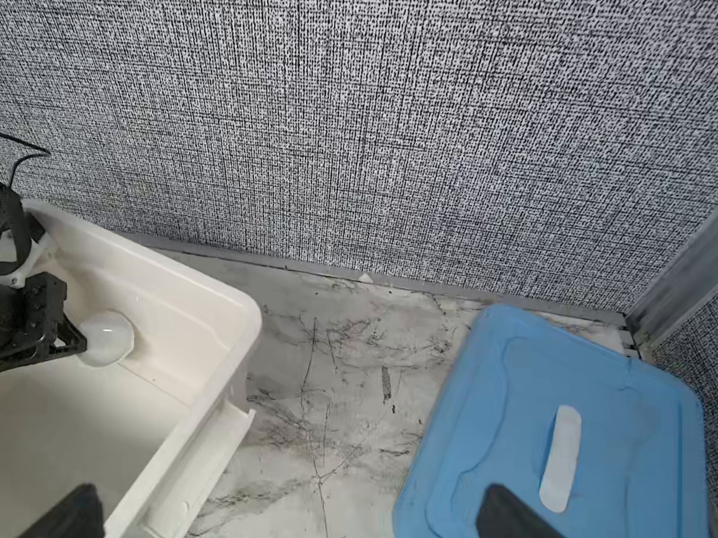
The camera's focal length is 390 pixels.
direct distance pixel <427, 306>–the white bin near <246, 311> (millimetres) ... 309
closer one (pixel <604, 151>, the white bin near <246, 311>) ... white bin near <246, 311>
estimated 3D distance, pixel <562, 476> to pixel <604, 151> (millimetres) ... 324
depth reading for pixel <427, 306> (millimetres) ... 563
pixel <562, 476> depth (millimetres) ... 412
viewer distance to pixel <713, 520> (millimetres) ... 476
